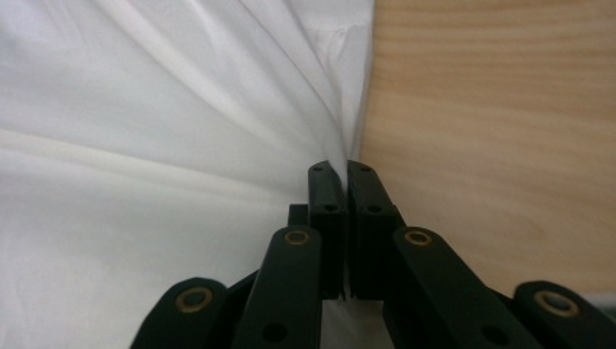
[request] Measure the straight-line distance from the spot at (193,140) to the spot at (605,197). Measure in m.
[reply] 0.173 m
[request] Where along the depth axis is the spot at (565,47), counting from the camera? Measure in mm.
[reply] 132 mm
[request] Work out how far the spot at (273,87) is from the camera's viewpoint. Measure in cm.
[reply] 15.7 cm
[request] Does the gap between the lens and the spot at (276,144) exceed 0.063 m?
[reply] yes
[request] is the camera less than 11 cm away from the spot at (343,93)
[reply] no
